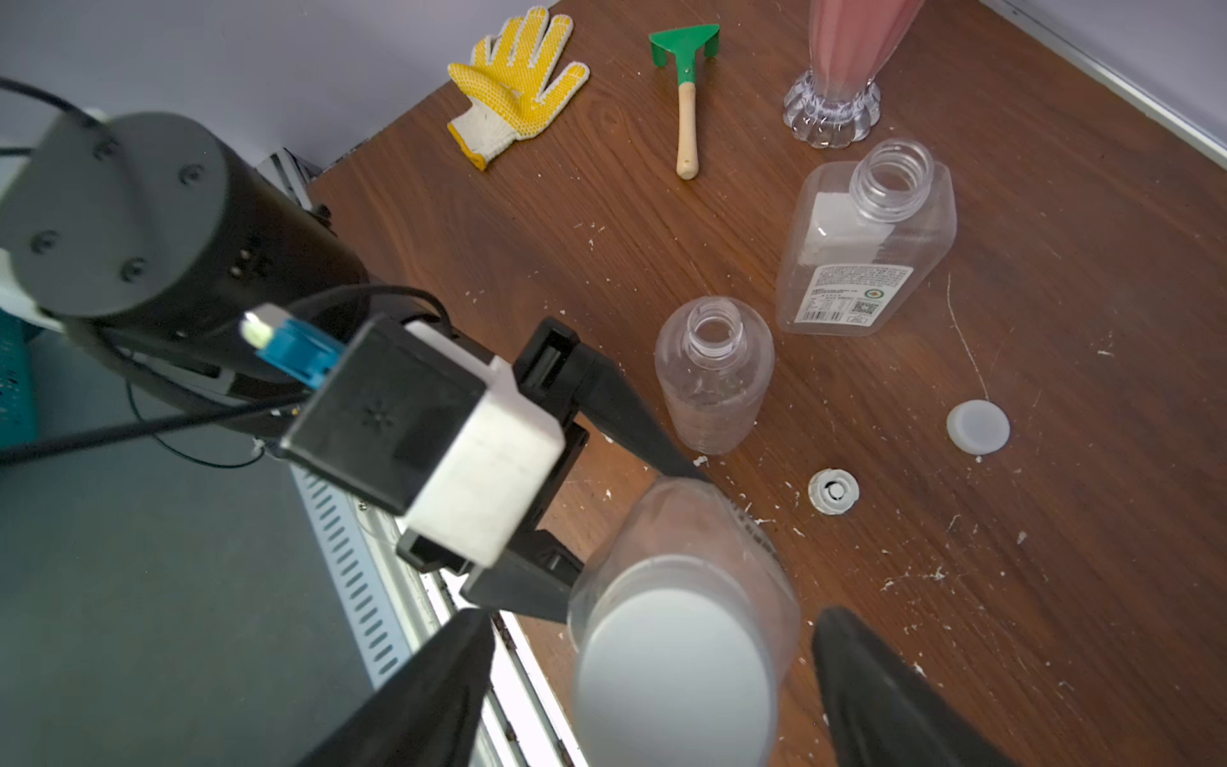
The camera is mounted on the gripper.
**Would the ribbed nozzle cap at (833, 491) make it through a 3.1 in-wide passage? Reply YES or NO.**
YES

**width of the flat white cap at (976, 427)? Measure in inches.**
1.9

**closer to camera: the flat white cap at (976, 427) or the slim bottle at (713, 379)?**
slim bottle

**Of the ribbed nozzle cap at (833, 491) and the square labelled bottle at (863, 245), which sits deeper in the scene?**
ribbed nozzle cap

